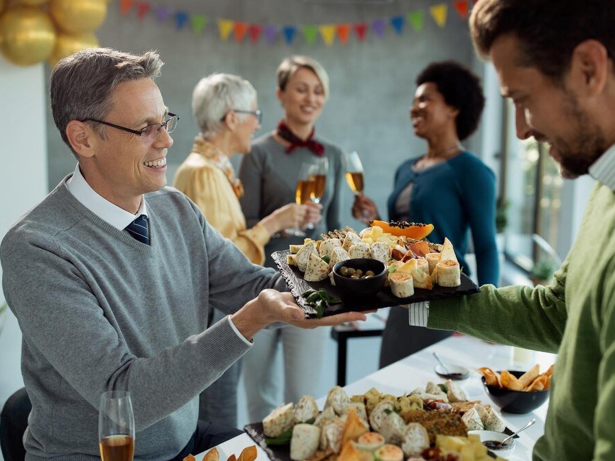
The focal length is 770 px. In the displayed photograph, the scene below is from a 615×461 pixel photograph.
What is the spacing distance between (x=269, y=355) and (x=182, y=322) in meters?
1.63

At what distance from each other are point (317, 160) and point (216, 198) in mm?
456

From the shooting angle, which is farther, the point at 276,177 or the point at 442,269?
the point at 276,177

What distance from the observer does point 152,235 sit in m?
2.02

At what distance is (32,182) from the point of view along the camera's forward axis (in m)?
4.30

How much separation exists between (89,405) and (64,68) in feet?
2.70

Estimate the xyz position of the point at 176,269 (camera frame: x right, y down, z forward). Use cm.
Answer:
(-35, 11, 206)

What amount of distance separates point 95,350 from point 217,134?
1.92 meters

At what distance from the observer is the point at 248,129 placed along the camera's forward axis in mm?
3493

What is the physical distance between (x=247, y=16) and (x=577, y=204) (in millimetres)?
3377

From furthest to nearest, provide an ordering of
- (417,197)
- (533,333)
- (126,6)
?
1. (126,6)
2. (417,197)
3. (533,333)

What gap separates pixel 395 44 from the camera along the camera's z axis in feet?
22.8

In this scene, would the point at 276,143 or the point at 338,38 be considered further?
the point at 338,38

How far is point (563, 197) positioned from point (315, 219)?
250 centimetres

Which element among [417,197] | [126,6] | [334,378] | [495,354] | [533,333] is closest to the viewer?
[533,333]

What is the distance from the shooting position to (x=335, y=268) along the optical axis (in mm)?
1756

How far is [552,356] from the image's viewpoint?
103 inches

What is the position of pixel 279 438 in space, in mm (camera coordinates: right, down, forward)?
(-51, 382, 1405)

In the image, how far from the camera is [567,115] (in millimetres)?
1199

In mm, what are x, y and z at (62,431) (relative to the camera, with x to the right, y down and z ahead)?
(-581, 477, 1818)

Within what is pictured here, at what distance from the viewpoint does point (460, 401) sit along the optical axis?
192 cm

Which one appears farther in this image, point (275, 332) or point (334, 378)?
point (334, 378)

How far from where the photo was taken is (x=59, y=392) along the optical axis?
1816 mm
